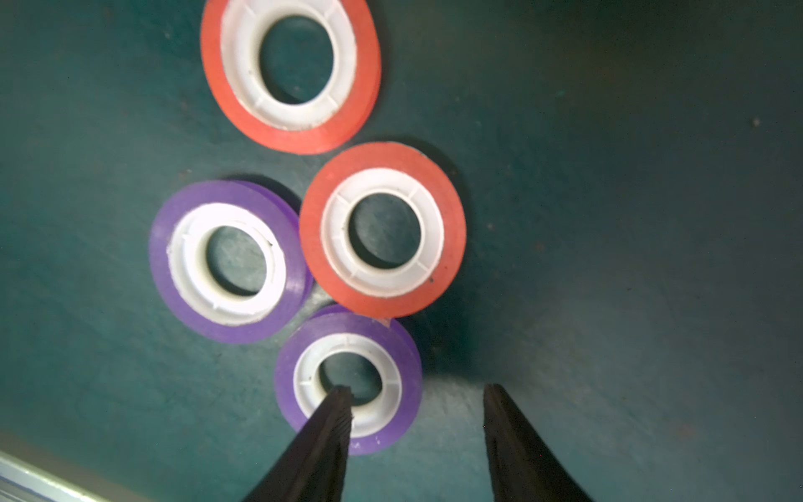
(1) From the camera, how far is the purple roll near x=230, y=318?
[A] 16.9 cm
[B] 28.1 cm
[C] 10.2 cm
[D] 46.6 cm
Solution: C
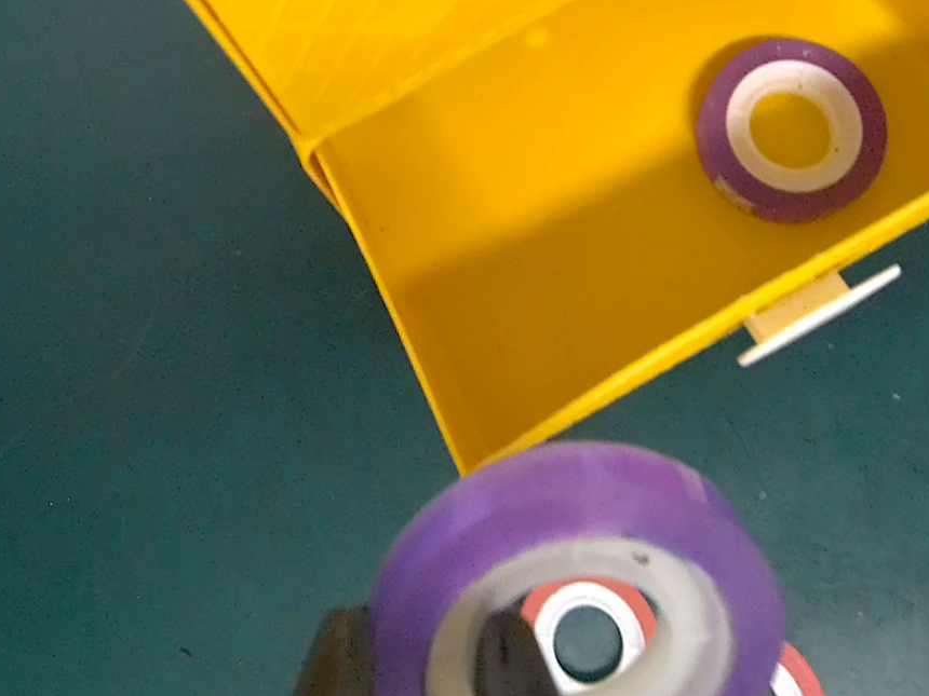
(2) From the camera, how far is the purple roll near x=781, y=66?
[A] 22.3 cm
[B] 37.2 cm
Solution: A
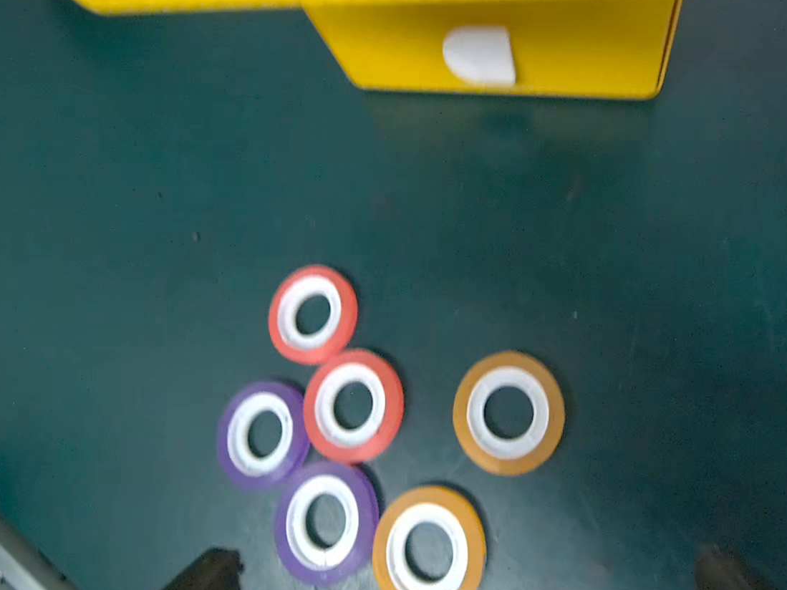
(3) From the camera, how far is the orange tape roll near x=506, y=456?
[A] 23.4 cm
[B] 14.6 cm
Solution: A
